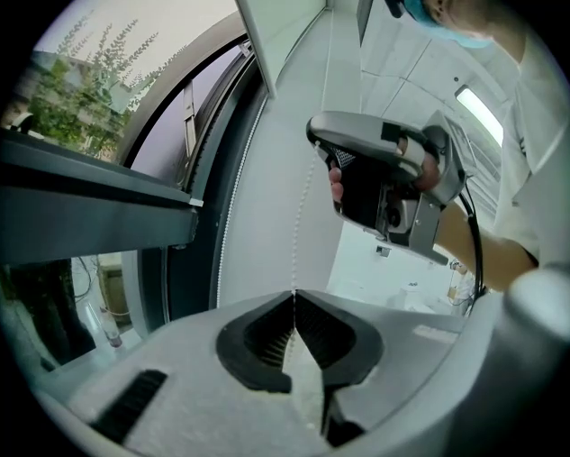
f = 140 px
Does point [379, 285] or point [200, 276] sit farther from the camera? Answer in JSON.
Answer:
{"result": "point [379, 285]"}
Does point [334, 144] or point [357, 329] sit farther from the camera? Answer in JSON.
Answer:
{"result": "point [334, 144]"}
Does point [372, 242] or point [361, 124] sit farther from the camera? Answer in JSON.
Answer:
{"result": "point [372, 242]"}
Point [278, 103] is how far from the camera? Use metres. Answer in JSON.
Answer:
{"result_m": 0.264}
How far off is point [200, 276] from point [361, 124]? Use metres. Answer in JSON.
Answer:
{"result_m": 0.357}
Estimate, in the real 3D scene, the distance from point [372, 242] to point [334, 144]. Use metres. Answer in JSON.
Answer:
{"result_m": 1.922}
Estimate the true distance between point [379, 285] and point [278, 103]. Use metres. Answer in JSON.
Answer:
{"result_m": 2.213}
